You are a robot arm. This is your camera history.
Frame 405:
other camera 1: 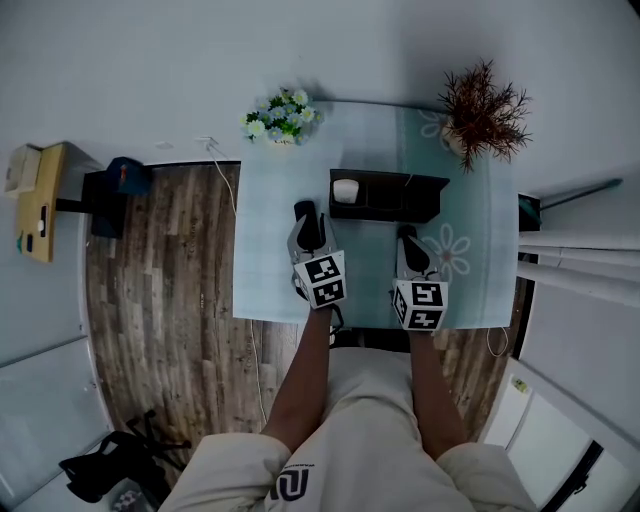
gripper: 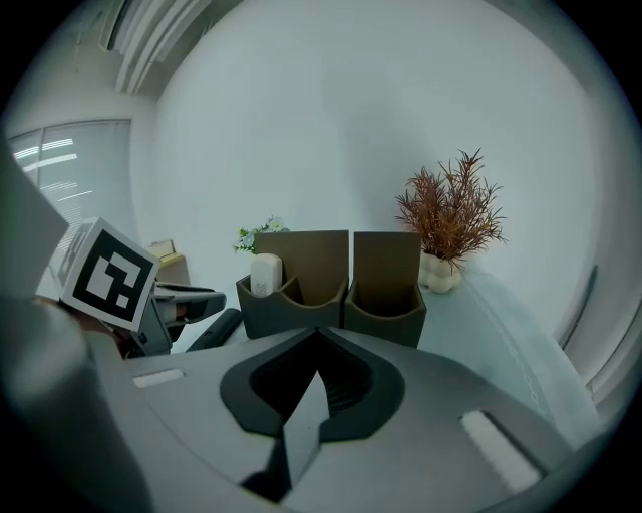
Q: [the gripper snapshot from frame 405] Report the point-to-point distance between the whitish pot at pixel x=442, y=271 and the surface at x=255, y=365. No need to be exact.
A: Best guess: 0.35 m.
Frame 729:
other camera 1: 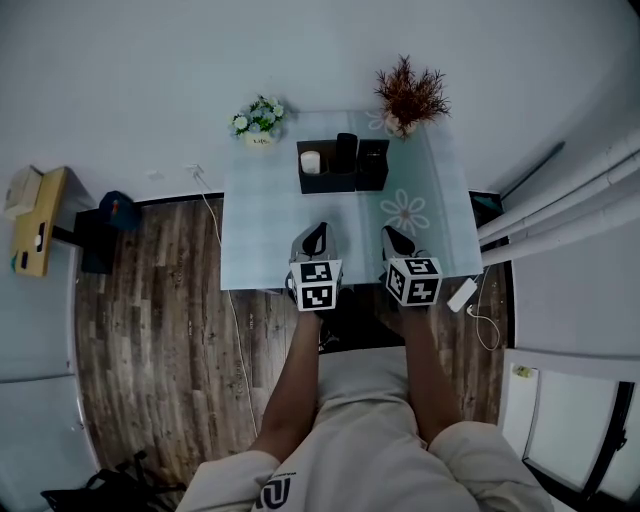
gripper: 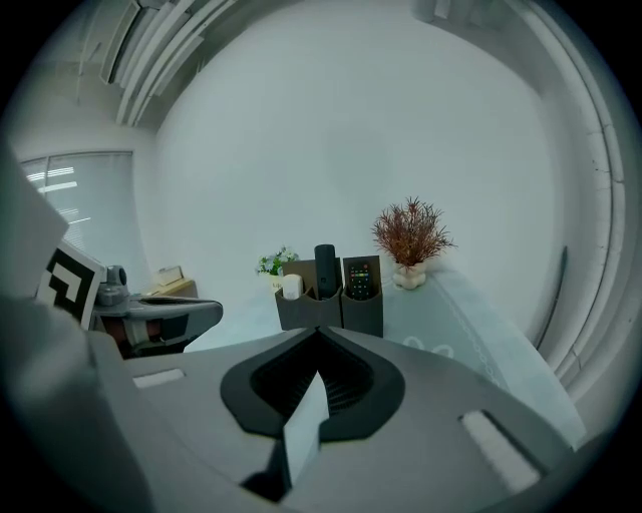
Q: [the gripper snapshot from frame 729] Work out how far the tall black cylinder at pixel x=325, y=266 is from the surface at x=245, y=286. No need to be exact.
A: Somewhere around 0.71 m.
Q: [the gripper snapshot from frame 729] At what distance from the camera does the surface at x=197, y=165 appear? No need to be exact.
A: Roughly 0.78 m.
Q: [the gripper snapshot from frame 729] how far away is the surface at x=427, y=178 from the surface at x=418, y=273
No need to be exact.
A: Looks like 0.33 m.
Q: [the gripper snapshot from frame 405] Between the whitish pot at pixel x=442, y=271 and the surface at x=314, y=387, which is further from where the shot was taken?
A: It would be the whitish pot at pixel x=442, y=271.
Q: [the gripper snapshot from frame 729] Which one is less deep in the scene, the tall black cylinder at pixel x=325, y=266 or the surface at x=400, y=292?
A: The tall black cylinder at pixel x=325, y=266 is in front.
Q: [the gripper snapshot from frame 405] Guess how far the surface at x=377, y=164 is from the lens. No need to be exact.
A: The surface at x=377, y=164 sits about 0.34 m away.
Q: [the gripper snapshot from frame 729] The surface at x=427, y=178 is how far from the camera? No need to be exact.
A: The surface at x=427, y=178 sits about 0.42 m away.
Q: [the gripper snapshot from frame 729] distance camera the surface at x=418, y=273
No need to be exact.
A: Maybe 0.42 m.
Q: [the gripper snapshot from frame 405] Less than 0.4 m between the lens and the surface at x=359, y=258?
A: yes
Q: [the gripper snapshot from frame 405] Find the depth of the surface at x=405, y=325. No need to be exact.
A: 0.13 m.
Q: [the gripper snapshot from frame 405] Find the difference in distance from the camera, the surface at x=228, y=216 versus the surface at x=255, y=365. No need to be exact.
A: It's 0.55 m deeper.
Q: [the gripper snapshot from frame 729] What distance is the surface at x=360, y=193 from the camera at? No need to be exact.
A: It's roughly 0.51 m from the lens.
